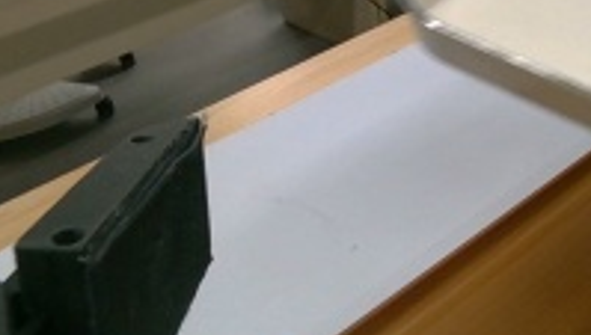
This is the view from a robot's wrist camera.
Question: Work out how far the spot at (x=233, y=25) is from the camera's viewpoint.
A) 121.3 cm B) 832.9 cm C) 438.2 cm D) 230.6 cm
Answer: D

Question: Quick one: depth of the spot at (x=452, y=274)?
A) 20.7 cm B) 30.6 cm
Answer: B

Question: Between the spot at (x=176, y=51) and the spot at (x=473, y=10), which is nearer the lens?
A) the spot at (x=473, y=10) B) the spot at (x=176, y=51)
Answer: A

